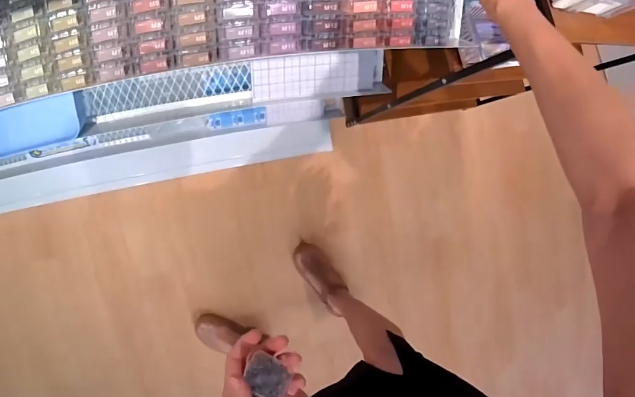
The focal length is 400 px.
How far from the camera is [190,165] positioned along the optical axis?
3.504 ft

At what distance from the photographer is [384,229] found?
125.2 centimetres

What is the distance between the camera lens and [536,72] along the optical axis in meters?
0.294

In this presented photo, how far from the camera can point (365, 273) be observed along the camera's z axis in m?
1.232

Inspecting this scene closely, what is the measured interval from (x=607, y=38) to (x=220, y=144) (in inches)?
37.20

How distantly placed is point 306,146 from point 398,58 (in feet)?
1.283

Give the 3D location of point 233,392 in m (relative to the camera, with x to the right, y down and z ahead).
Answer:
(-0.080, 0.176, 0.326)

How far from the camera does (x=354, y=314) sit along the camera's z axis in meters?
0.961

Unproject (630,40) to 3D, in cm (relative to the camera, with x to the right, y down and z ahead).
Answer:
(50.7, -25.4, 46.1)

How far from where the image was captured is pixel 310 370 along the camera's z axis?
1099mm

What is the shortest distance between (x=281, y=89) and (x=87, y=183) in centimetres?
71.9

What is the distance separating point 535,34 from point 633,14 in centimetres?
41.5

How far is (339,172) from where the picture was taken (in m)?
1.202

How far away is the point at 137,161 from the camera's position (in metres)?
1.042

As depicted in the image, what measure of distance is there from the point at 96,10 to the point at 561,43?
0.423 m

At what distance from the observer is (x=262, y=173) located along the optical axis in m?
1.139

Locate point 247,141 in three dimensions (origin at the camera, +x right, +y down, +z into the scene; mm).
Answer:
(-195, -156, 1082)
